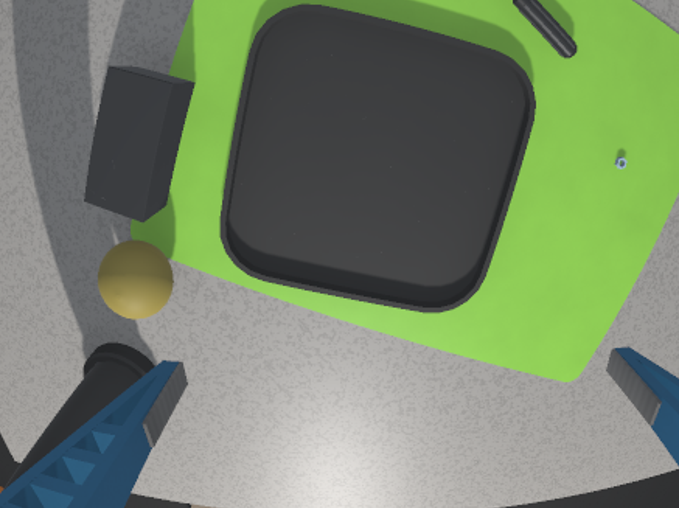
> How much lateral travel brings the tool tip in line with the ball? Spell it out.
left: eighteen centimetres
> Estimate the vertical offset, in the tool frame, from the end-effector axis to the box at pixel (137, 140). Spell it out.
up: four centimetres
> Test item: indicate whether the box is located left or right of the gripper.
left
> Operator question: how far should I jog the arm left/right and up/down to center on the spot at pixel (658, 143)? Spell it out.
right: twenty-seven centimetres, then up: four centimetres
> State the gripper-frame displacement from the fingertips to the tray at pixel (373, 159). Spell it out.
left: zero centimetres, then up: two centimetres, then forward: twenty-six centimetres
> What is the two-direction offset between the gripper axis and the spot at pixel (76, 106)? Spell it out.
left: twenty-six centimetres, then up: seven centimetres
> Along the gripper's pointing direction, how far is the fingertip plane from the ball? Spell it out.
twenty centimetres
